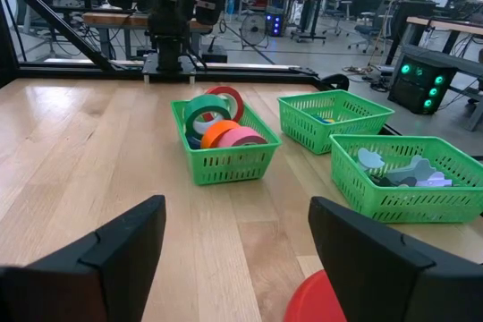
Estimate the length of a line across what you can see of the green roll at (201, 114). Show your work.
Actual span ≈ 6.0 cm
Edge pixels: (185, 126), (223, 101)
Span in pixels = sqrt((223 - 185)^2 + (126 - 101)^2) = 45 px
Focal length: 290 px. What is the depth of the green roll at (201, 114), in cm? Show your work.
Depth = focal length * actual span / span in pixels = 290 * 6.0 / 45 = 38.7 cm
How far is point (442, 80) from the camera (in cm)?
244.2
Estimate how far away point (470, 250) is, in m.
0.287
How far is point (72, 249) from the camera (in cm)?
6.5
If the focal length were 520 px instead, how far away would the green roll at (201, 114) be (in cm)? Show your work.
Depth = focal length * actual span / span in pixels = 520 * 6.0 / 45 = 69.3 cm
